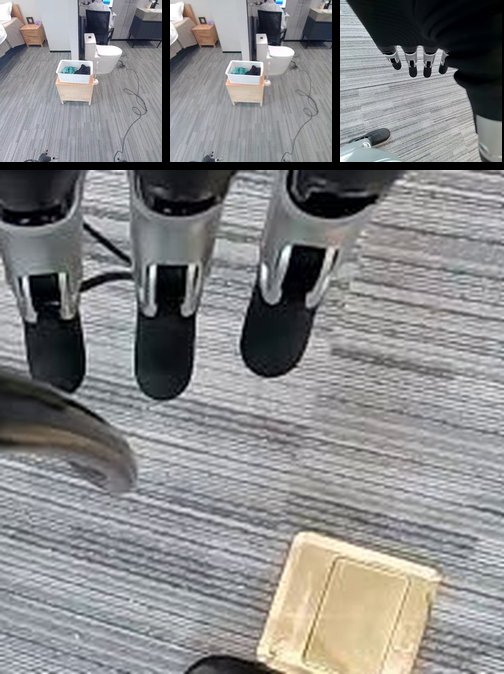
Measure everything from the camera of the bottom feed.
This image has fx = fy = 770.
In three-dimensional space, how far apart are the point at [267, 550] and the point at [282, 616]?
A: 24 mm
B: 50 mm
C: 11 mm
D: 5 mm
Answer: B
In three-dimensional space, how far apart are the point at [416, 427] and the point at [492, 540]?
A: 143 mm
B: 323 mm
C: 96 mm
D: 215 mm
Answer: C
In three-dimensional space, how far apart are the point at [395, 325] and the point at [414, 596]?
A: 1523 mm
B: 200 mm
C: 394 mm
D: 774 mm
Answer: B
